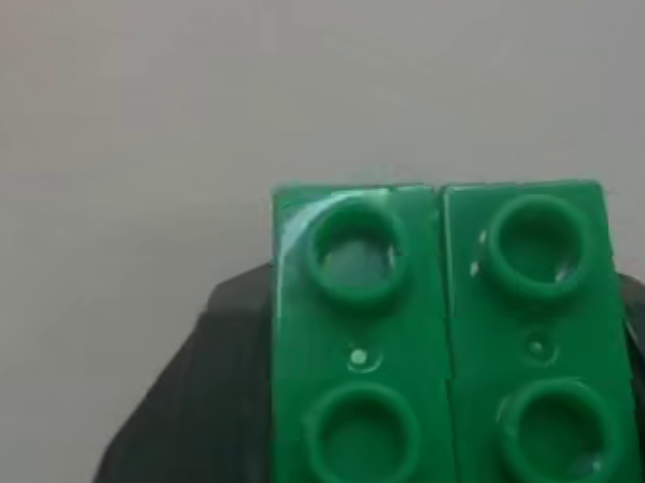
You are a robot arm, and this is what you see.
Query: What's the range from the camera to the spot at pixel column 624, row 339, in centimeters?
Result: 8
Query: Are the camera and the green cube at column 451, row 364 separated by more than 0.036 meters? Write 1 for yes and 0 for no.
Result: 1
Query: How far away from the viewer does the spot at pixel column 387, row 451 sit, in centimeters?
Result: 7
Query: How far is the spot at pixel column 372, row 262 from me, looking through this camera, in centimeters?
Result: 8
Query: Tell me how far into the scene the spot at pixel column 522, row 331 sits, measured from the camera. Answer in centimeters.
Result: 7
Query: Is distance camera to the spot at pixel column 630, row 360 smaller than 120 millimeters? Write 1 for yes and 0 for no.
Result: 1
